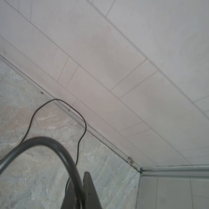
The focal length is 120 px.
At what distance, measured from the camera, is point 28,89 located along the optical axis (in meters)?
0.42

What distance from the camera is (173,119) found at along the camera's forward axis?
0.40 m

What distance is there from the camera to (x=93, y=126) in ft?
1.74

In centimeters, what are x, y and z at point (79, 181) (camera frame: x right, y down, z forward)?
(-1.6, 4.6, 7.1)

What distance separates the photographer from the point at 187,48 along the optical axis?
274 mm

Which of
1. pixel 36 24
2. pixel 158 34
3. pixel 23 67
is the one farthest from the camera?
pixel 23 67

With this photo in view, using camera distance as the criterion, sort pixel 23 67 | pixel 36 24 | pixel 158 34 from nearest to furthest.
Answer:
pixel 158 34 < pixel 36 24 < pixel 23 67

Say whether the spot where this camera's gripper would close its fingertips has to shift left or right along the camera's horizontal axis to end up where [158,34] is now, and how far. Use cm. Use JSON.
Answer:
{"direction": "right", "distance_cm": 12.0}

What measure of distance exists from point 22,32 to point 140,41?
0.34 m

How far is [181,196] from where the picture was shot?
1.395 feet

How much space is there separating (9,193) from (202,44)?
548mm

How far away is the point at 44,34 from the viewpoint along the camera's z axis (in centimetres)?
31.1

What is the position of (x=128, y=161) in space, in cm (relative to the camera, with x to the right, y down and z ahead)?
(10.8, 25.6, 58.4)

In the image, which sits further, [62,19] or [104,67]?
[104,67]

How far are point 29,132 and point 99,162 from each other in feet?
0.97

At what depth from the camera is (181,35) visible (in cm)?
26.2

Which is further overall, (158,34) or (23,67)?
(23,67)

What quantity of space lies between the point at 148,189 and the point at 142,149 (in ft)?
0.49

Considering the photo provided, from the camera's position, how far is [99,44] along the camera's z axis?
0.970 ft

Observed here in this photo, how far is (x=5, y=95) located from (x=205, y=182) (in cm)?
69.8

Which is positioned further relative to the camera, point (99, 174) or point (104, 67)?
point (99, 174)

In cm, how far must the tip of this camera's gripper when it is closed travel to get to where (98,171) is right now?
41.7

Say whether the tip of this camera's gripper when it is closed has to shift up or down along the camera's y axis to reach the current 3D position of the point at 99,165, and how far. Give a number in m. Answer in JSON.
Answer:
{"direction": "down", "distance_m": 0.178}

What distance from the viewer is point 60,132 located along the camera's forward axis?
42.5 cm

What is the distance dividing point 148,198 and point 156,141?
21.3cm

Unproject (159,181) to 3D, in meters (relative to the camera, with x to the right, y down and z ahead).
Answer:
(0.211, 0.284, 0.505)

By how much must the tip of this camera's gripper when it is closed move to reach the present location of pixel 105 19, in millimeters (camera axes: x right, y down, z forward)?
(19, -220, 169)
